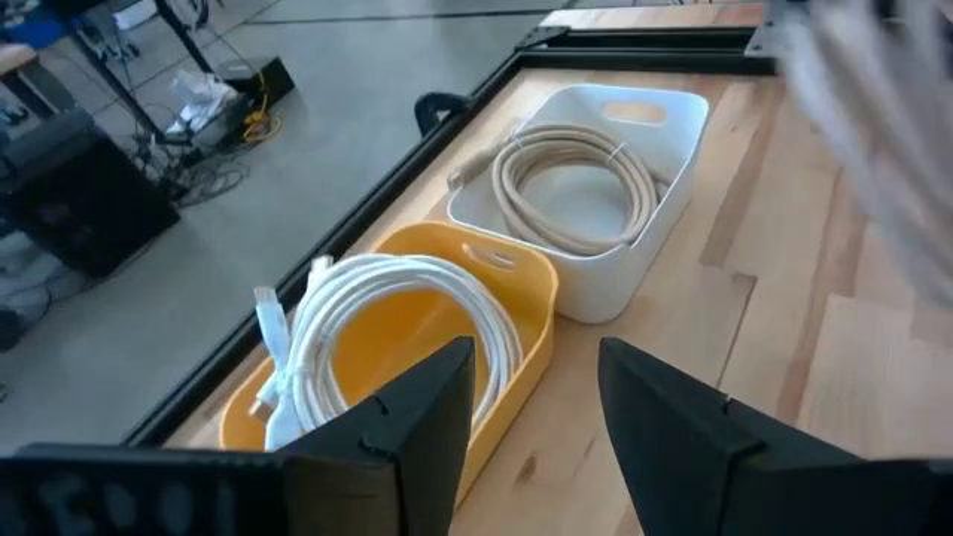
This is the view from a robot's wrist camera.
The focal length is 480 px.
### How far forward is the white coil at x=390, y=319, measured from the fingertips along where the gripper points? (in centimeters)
24.7 cm

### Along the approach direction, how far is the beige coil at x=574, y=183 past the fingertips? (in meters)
0.373 m

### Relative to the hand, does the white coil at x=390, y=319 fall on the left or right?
Left

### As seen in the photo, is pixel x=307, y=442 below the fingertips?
Yes

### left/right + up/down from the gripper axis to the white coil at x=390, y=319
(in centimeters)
Left by 8.1 cm; down by 10.9 cm

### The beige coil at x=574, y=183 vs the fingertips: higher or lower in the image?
Higher

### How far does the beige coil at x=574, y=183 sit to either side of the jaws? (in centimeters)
Right by 7.9 cm

